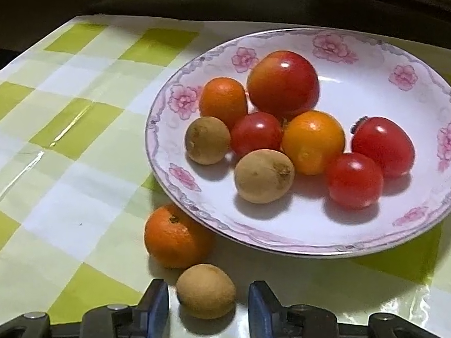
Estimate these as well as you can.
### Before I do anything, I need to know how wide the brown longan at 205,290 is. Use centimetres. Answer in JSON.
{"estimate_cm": 2.5}

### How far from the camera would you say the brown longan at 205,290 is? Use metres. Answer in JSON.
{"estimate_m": 0.156}

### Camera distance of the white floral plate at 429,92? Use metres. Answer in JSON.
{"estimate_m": 0.197}

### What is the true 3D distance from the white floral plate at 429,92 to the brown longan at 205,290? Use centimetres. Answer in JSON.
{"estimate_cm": 17.7}

